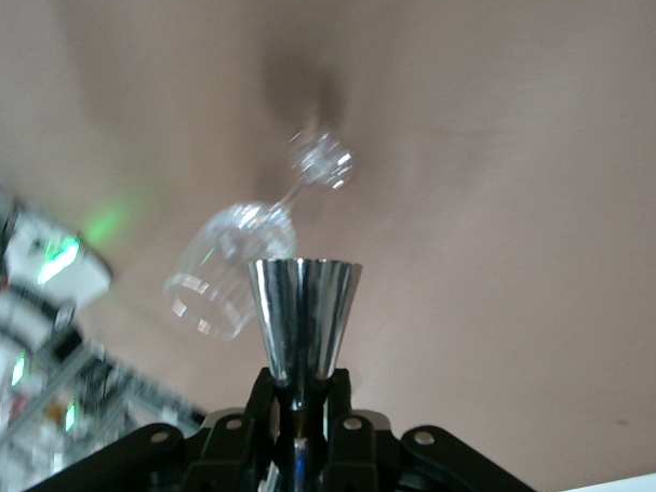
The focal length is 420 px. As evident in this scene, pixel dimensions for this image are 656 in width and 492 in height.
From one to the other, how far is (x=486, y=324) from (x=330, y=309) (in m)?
0.393

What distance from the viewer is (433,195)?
1.270ft

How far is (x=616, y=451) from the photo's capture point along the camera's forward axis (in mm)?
539

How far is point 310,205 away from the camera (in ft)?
1.540

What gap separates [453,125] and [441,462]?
0.285 meters

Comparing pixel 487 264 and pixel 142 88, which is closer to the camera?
pixel 487 264

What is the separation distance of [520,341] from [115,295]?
86.2 cm

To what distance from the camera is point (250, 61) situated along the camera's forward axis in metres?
0.372

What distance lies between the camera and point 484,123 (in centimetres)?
32.1

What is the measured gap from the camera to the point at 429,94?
1.061 ft

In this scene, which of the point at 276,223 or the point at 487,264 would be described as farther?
the point at 487,264

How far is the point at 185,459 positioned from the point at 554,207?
335 mm

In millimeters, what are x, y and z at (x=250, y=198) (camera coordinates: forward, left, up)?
(505, 93, 57)

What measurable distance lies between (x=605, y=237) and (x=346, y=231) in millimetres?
246

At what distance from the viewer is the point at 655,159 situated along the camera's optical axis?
286 mm

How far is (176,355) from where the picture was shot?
107.4cm

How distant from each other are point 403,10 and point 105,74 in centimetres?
34.6

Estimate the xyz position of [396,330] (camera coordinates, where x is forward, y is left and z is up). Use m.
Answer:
(0.565, -0.092, -0.114)

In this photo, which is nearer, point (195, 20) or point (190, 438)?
point (190, 438)

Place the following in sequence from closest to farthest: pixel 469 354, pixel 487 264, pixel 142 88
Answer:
1. pixel 487 264
2. pixel 142 88
3. pixel 469 354

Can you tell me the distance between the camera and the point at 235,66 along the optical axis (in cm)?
38.3

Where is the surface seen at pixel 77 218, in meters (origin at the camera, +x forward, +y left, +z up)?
(0.763, 0.459, 0.049)

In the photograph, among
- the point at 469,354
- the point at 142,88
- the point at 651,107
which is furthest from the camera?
the point at 469,354
